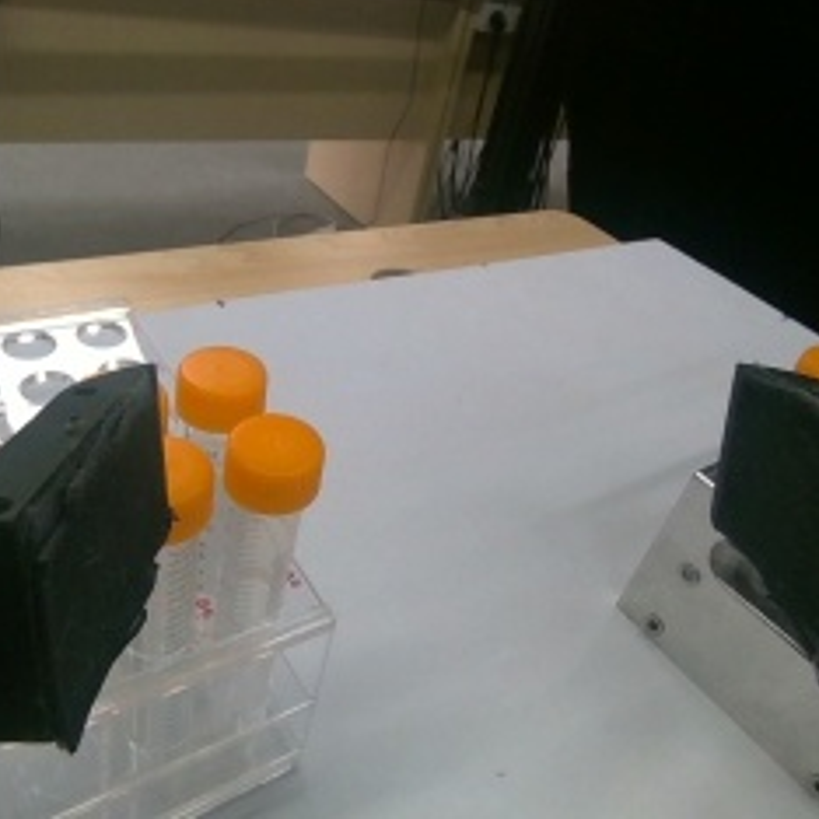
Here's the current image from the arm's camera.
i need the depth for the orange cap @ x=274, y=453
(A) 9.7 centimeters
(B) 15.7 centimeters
(B) 15.7 centimeters

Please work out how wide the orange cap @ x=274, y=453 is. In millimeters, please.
20 millimeters

